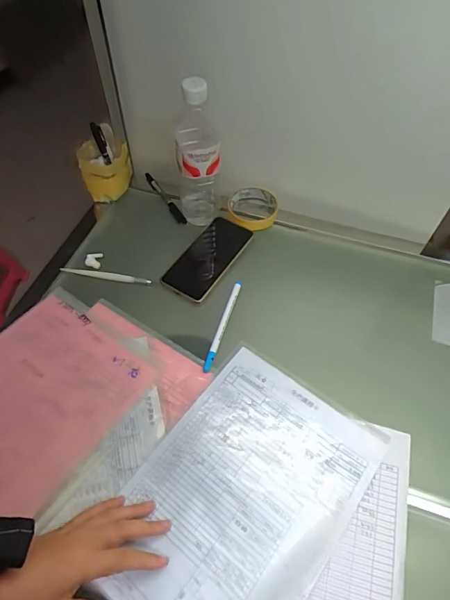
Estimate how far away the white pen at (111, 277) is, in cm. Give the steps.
Edges: (60, 269), (152, 283)
Physical span across the line of sight ≈ 13.9 cm
Span in pixels = √((152 − 60)² + (283 − 269)²) = 93 px
Focal length ≈ 400 px
Depth = focal length × physical span ÷ span in pixels = 400 × 13.9 ÷ 93 = 59.8 cm
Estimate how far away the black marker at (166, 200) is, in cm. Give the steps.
Edges: (145, 173), (185, 224)
Physical span across the line of sight ≈ 11.1 cm
Span in pixels = √((185 − 145)² + (224 − 173)²) = 65 px
Depth = focal length × physical span ÷ span in pixels = 400 × 11.1 ÷ 65 = 68.3 cm
